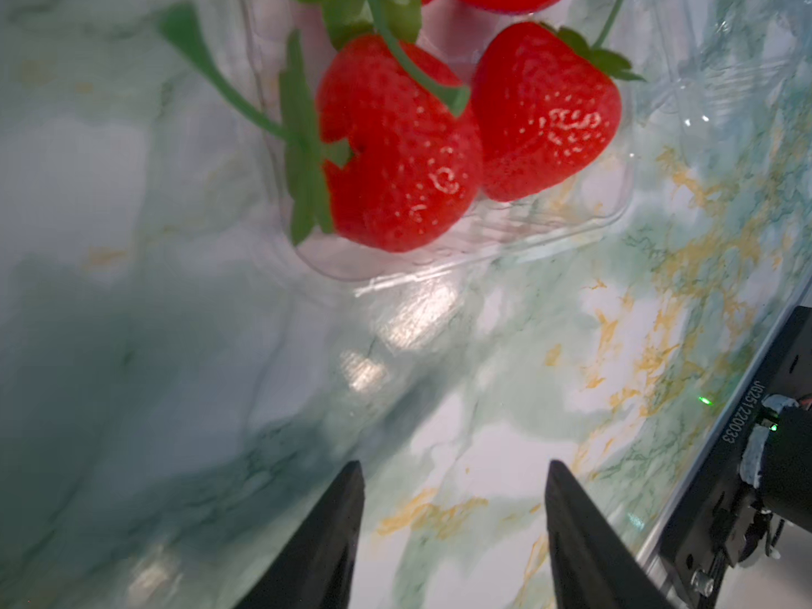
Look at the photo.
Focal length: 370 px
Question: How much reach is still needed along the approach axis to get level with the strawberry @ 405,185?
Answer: 1.1 cm

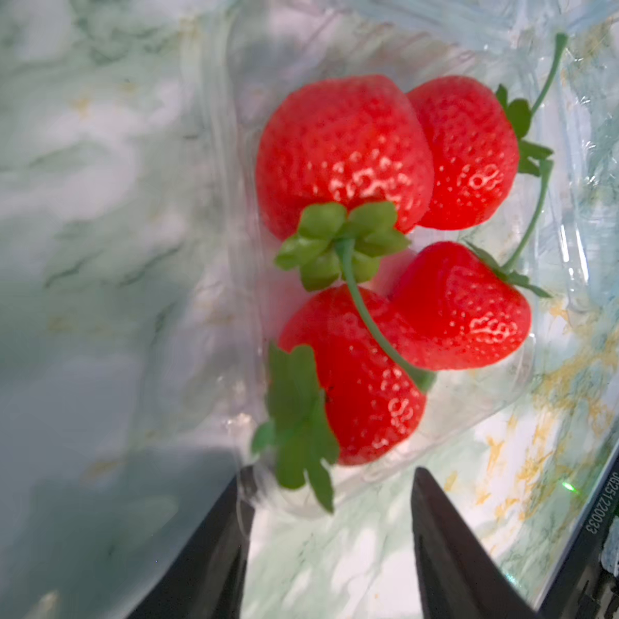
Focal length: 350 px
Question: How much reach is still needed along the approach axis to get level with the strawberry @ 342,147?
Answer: 1.5 cm

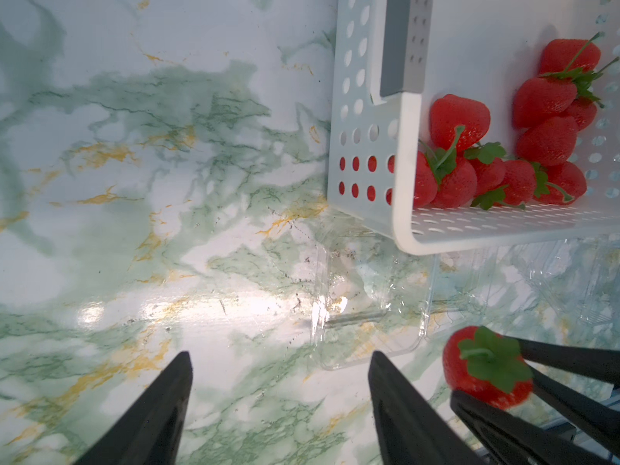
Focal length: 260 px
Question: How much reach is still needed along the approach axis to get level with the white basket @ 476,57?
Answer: 19.5 cm

